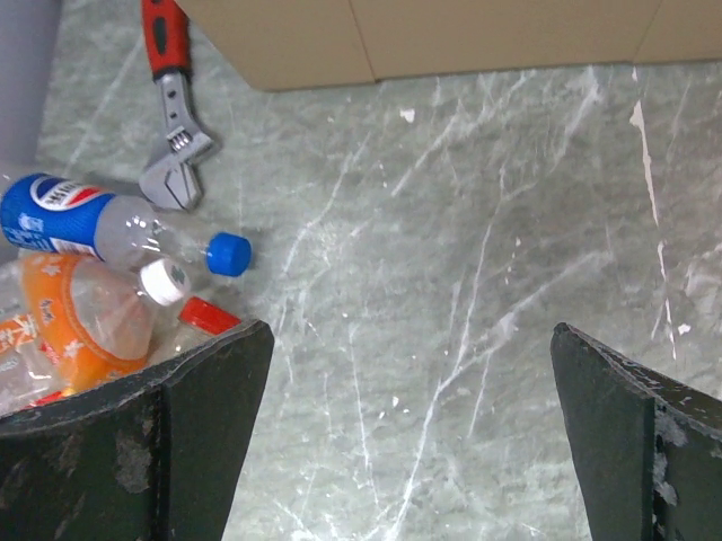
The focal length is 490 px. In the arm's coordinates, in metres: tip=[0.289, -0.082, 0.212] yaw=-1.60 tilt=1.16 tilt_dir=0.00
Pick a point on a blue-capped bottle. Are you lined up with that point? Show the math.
Blue-capped bottle: pixel (20, 207)
Where the gripper would land if lowered vertically: (437, 375)
Error right in the image ≈ -0.289 m
Error up in the image ≈ 0.108 m
Image right, in the arm's axes = (cos(yaw), sin(yaw)) = (cos(-1.60), sin(-1.60)) = (-0.029, -1.000)
Image up, in the arm's axes = (-sin(yaw), cos(yaw)) = (1.000, -0.029)
Move = error right × image right + error up × image up = -0.289 × (-0.029, -1.000) + 0.108 × (1.000, -0.029) = (0.116, 0.286) m
Target = tip + move = (0.289, -0.082) + (0.116, 0.286) = (0.405, 0.204) m
Length of the move = √(0.116² + 0.286²) = 0.309 m
Lined up (within 0.02 m)? 0.309 ≥ 0.02, so no
